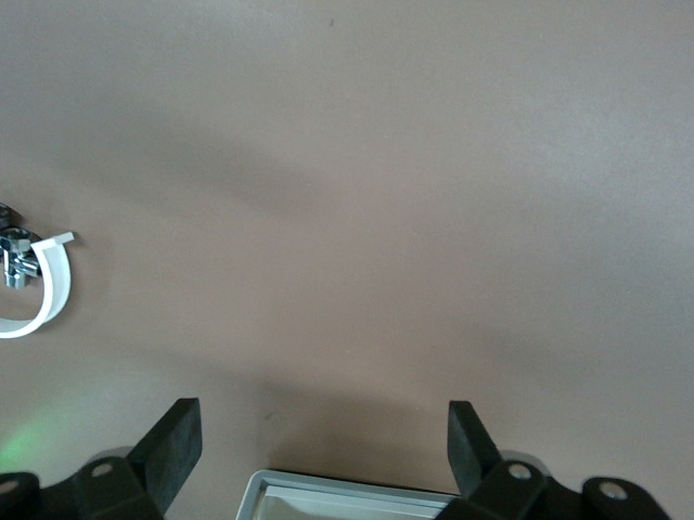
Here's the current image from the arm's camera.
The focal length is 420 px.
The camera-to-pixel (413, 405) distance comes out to 43.3 cm.
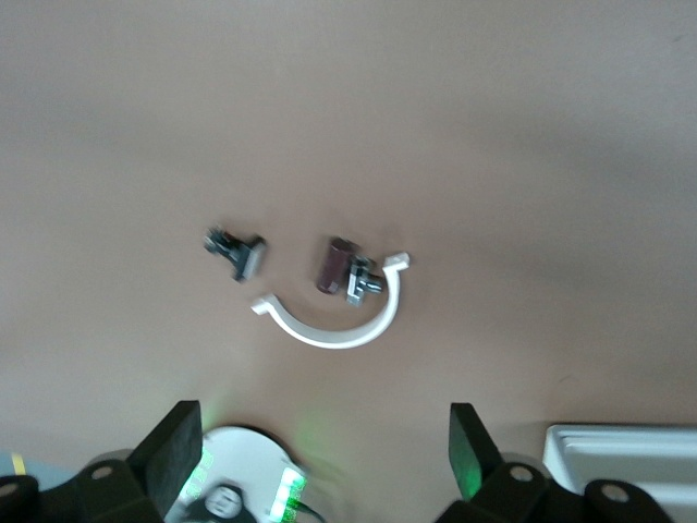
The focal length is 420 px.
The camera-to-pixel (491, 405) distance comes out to 57.2 cm.
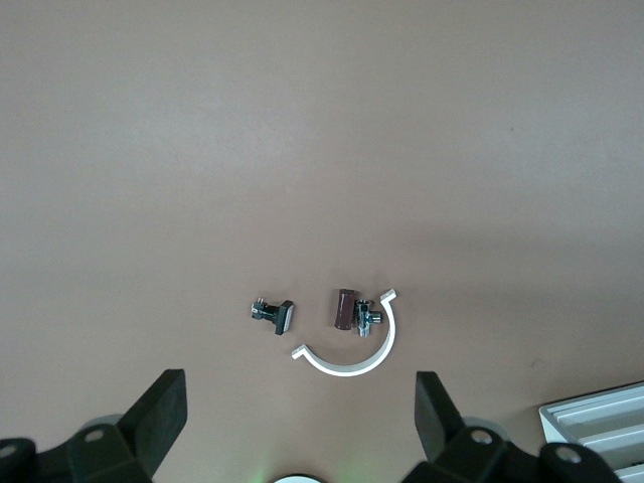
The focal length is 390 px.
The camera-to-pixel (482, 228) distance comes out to 61.3 cm.
